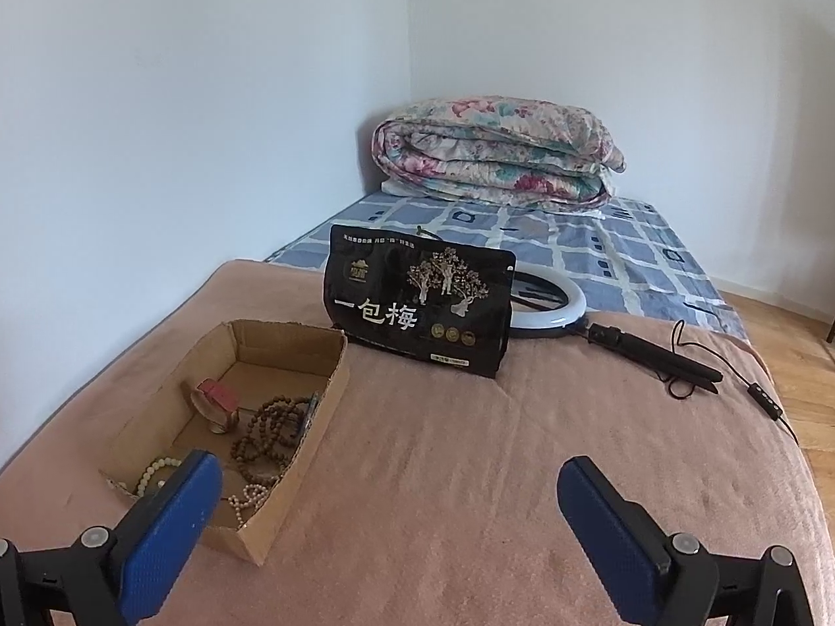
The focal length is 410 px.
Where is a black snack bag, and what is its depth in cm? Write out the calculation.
Location: (432, 300)
Endpoints: (407, 355), (427, 239)
Size in pixels = sqrt((427 - 407)^2 + (355 - 239)^2) = 118 px
Physical size: about 14.4 cm
Distance = focal length * physical size / size in pixels = 410 * 14.4 / 118 = 50.0 cm
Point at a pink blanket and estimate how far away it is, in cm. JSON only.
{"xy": [424, 589], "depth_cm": 26.3}
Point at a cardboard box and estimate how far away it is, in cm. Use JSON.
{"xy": [259, 360], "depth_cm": 49.3}
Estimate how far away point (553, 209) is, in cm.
108.3
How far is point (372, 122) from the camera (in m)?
1.19
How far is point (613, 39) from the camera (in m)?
1.04
